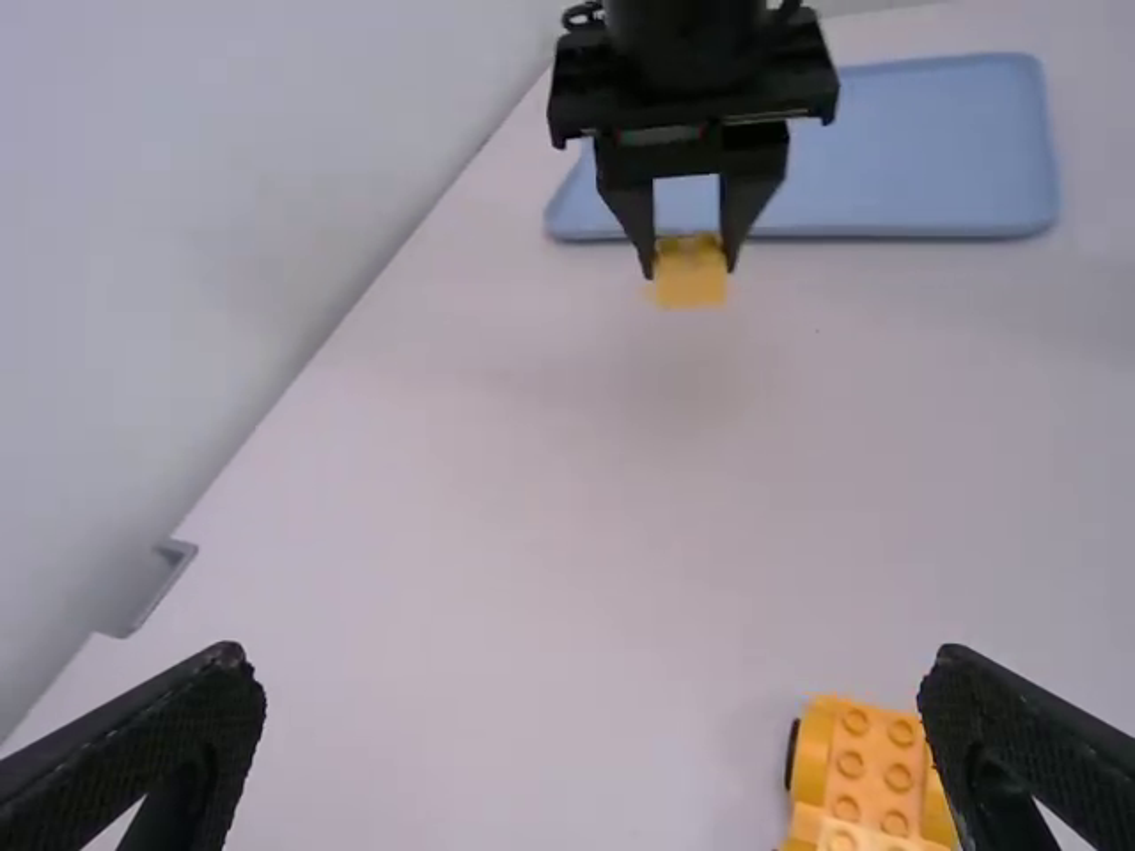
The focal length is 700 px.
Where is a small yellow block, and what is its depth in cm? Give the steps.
Position in the image: (692, 275)
Edge pixels: (655, 271), (726, 271)
Span in pixels = 726 - 655 = 71 px
True span ≈ 3.1 cm
Depth = focal length · true span / span in pixels = 700 · 3.1 / 71 = 30.6 cm
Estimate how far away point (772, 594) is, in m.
0.323
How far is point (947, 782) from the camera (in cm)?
8.9
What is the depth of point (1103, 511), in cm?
31.4
